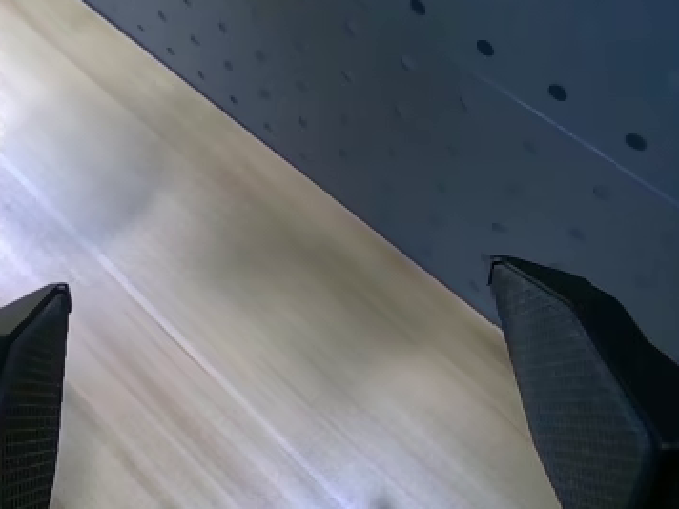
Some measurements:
Operator: What's the z-distance of the spot at (82, 115) from the camera?
Robot: In camera coordinates, the spot at (82, 115) has a depth of 14.7 inches.
Operator: What is the depth value of the spot at (281, 307)?
Robot: In this image, the depth of the spot at (281, 307) is roughly 13.1 inches.
Operator: Depth check: is the spot at (123, 23) in front of the spot at (237, 305) from the camera's point of view?
Robot: No
Operator: If you stretched a string from the spot at (82, 115) straight to the spot at (123, 23), how long would it be?
Robot: The actual distance between the spot at (82, 115) and the spot at (123, 23) is close to 2.2 inches.
Operator: Let me know whether the spot at (611, 490) is farther from the camera than 9 inches.
Robot: No
Operator: Has the spot at (229, 212) got more than 32 inches of space between it and the camera?
Robot: No
Operator: What is the distance between the camera and the spot at (227, 246)?
Robot: The depth of the spot at (227, 246) is 13.6 inches.
